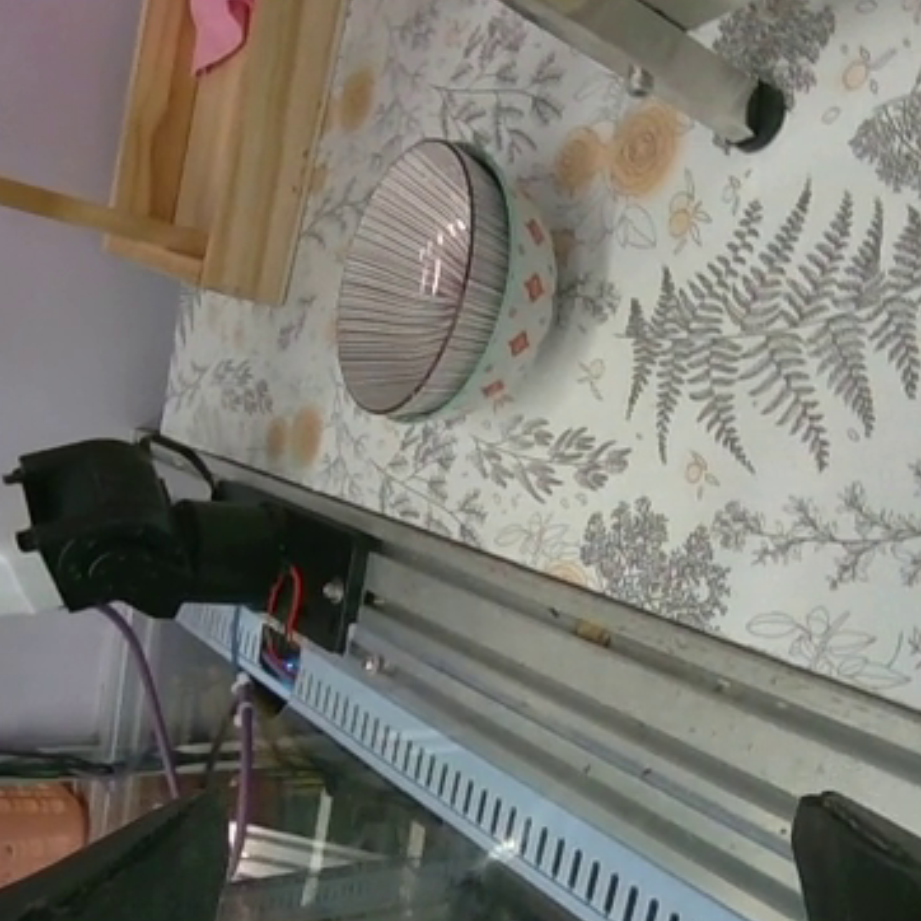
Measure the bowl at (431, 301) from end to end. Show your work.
Actual size ≈ 10.2 cm
Edges: (423, 412), (475, 153)
Size in pixels = √((475 - 423)² + (412 - 153)²) = 264 px
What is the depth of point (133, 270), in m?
0.821
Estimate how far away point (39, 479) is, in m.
0.532
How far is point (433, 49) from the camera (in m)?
0.530
